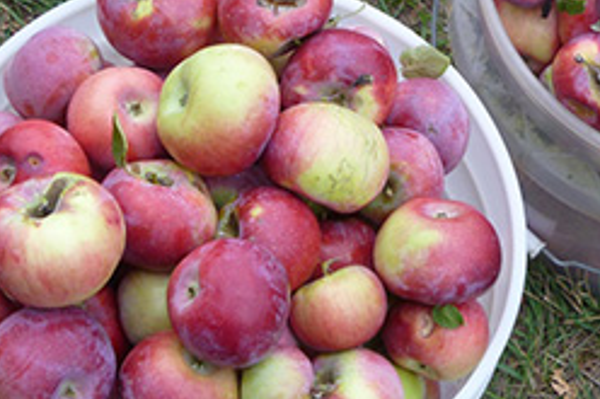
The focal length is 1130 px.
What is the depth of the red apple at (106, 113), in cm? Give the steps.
Edge pixels: (106, 67), (106, 172)
True size ≈ 6.0 cm
Apparent size = 172 - 67 = 105 px
Depth = focal length * true size / apparent size = 1130 * 6.0 / 105 = 64.6 cm
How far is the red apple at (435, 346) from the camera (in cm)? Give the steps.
Edge pixels: (381, 339), (489, 339)
True size ≈ 6.1 cm
Apparent size = 489 - 381 = 108 px
Depth = focal length * true size / apparent size = 1130 * 6.1 / 108 = 63.8 cm
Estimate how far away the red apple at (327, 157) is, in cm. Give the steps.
Edge pixels: (273, 133), (387, 180)
True size ≈ 6.9 cm
Apparent size = sqrt((387 - 273)^2 + (180 - 133)^2) = 123 px
Depth = focal length * true size / apparent size = 1130 * 6.9 / 123 = 63.4 cm
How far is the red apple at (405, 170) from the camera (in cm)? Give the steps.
Edge pixels: (384, 128), (384, 219)
True size ≈ 5.4 cm
Apparent size = 219 - 128 = 91 px
Depth = focal length * true size / apparent size = 1130 * 5.4 / 91 = 67.1 cm
